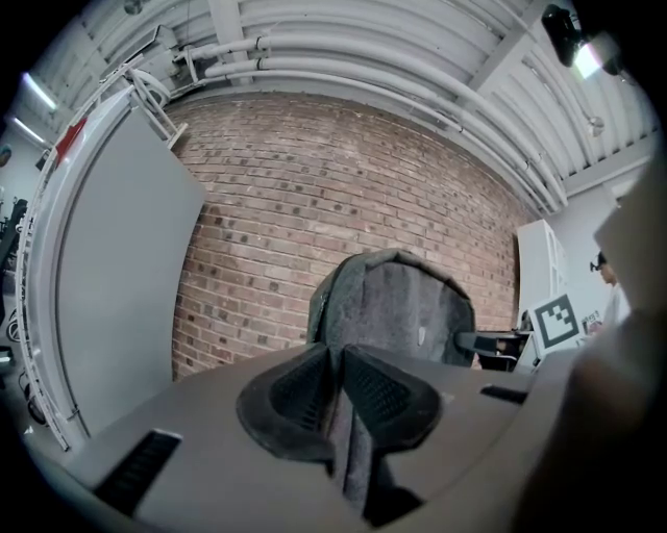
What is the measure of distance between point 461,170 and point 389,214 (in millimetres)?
852

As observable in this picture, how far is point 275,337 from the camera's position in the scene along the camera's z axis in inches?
24.22

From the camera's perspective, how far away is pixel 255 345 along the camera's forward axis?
0.60m

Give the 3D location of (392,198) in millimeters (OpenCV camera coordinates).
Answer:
(315, -360, 759)

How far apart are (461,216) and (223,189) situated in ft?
4.54

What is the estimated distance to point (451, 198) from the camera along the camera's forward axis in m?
0.82

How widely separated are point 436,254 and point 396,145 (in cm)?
73.8

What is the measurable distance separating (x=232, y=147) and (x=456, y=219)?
55.76 inches

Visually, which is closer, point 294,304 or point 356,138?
point 294,304

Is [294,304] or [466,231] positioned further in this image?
[466,231]

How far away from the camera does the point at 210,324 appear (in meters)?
0.58

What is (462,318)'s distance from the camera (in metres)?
0.19

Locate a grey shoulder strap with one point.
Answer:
[352,458]

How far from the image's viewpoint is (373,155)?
0.79 metres

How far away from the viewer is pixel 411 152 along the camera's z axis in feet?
2.73

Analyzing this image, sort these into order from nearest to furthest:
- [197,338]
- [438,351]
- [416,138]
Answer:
[438,351] < [197,338] < [416,138]

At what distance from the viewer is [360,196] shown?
73.7 centimetres

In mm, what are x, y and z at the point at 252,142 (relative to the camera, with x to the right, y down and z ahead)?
(-463, -727, 717)
